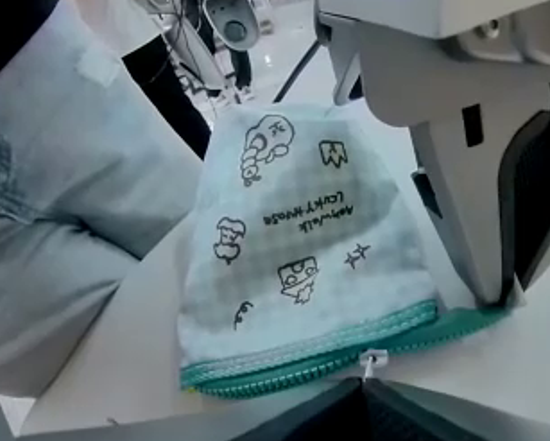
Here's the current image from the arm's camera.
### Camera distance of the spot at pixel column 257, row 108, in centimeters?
17.6cm

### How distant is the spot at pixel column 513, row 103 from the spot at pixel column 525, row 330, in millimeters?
111mm

